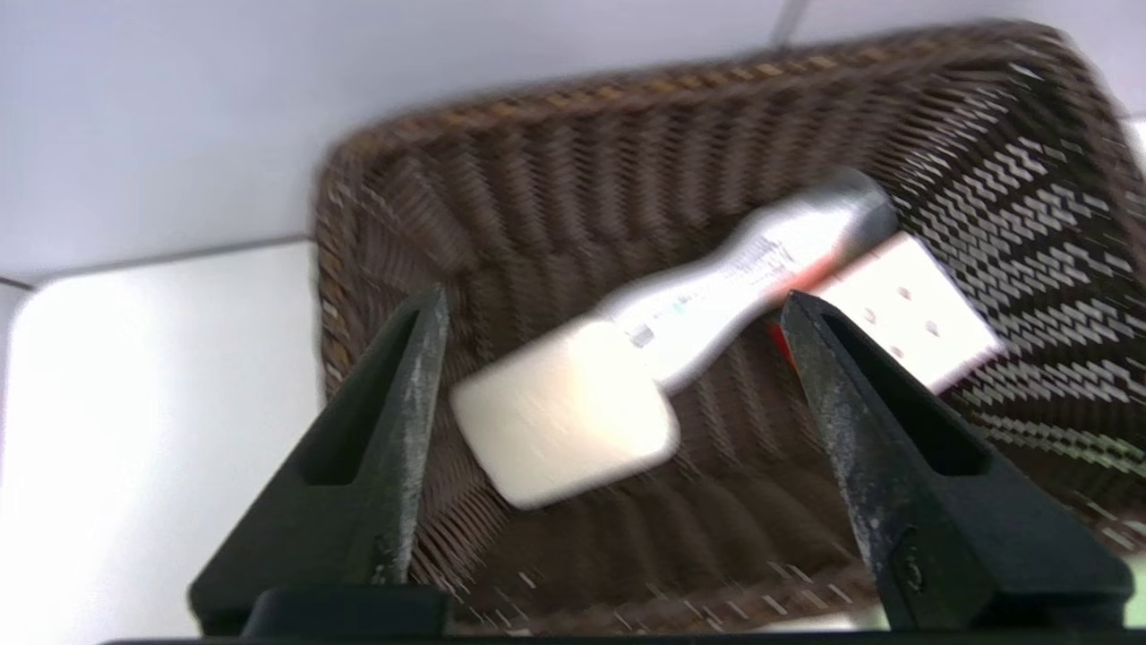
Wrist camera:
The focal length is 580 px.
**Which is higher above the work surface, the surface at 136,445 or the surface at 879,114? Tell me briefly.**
The surface at 879,114 is higher.

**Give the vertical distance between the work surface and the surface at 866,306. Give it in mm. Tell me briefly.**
Its height is 70 millimetres.

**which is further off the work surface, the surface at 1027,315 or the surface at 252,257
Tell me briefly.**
It's the surface at 1027,315.

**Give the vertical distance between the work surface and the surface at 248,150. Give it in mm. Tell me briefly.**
Its height is 88 millimetres.

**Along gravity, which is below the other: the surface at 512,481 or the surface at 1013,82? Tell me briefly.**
The surface at 512,481 is lower.

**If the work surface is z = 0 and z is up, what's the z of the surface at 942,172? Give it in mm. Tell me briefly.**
It's 50 millimetres up.

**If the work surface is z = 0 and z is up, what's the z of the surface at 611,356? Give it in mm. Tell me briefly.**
It's 61 millimetres up.

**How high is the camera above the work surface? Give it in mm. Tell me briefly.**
It's 303 millimetres up.

